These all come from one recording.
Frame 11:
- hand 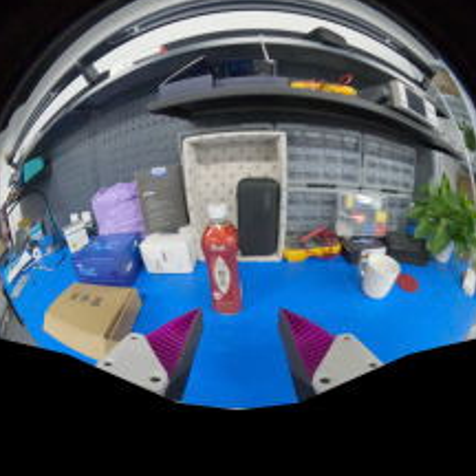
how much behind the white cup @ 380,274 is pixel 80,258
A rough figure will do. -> 3 inches farther.
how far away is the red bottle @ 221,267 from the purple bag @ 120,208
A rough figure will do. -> Straight line: 17 inches.
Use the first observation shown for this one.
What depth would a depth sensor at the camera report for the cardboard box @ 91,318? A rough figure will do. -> 10 inches, roughly.
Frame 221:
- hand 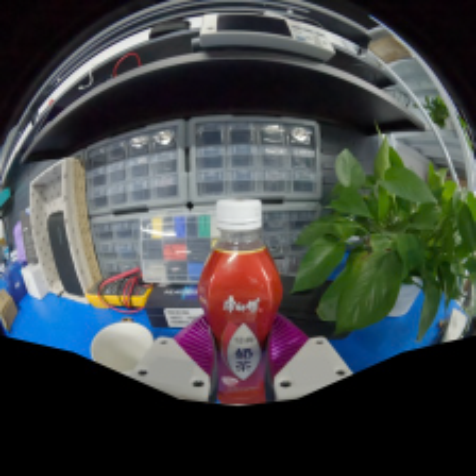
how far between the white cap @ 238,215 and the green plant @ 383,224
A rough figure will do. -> Somewhere around 9 inches.
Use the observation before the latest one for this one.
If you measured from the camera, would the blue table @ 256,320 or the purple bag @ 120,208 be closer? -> Looks like the blue table.
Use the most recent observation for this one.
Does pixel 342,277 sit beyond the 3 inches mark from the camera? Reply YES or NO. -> YES
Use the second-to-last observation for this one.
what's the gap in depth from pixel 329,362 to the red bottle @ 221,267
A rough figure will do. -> The gap is 10 inches.
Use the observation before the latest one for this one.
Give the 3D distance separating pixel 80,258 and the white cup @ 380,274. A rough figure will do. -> 29 inches
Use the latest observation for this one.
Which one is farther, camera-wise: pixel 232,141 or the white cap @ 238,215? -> It's pixel 232,141.
